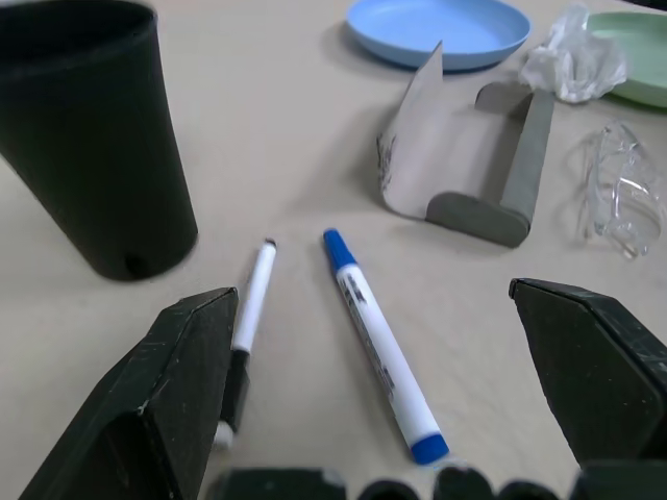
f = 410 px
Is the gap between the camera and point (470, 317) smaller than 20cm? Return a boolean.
true
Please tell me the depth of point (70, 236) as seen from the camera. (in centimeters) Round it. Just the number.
16
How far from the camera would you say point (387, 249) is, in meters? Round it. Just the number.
0.20
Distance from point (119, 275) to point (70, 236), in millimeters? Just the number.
24
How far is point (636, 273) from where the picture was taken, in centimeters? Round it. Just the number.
19
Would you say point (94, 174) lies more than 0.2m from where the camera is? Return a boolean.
false
